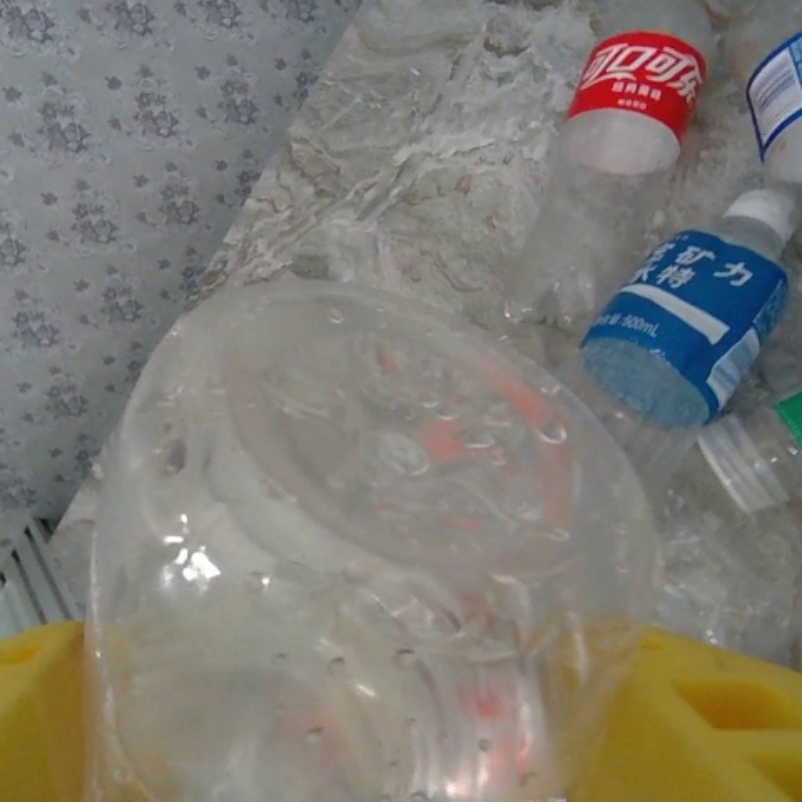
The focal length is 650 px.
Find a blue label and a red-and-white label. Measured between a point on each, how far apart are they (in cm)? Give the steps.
Blue label: pixel (702, 304), depth ~ 27.1 cm
Red-and-white label: pixel (650, 74), depth ~ 33.1 cm
Difference across the image ~ 12.7 cm
Depth difference = 33.1 - 27.1 = 6.0 cm
Distance = sqrt(difference across the image**2 + depth difference**2) = sqrt(12.7**2 + 6.0**2) = 14.0 cm
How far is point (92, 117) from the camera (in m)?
0.57
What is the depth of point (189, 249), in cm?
68.2
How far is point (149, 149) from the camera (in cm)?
61.3
